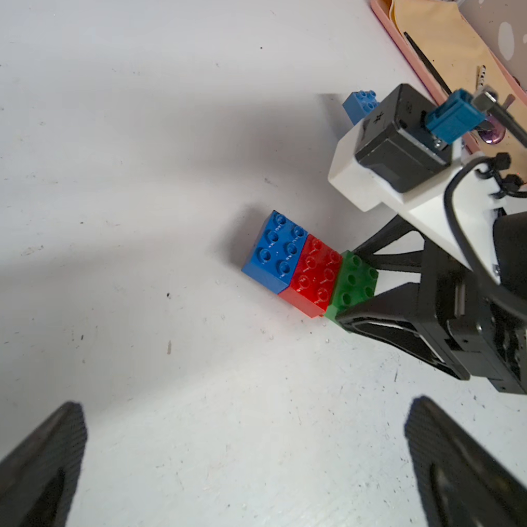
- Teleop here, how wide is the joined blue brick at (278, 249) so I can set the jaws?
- A grasp on the joined blue brick at (278, 249) requires a jaw opening of about 1.3 inches.
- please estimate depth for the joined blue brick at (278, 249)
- From the viewpoint of this photo, the joined blue brick at (278, 249) is 10.3 inches away.
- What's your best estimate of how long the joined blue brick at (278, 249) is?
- End to end, the joined blue brick at (278, 249) spans about 2.0 inches.
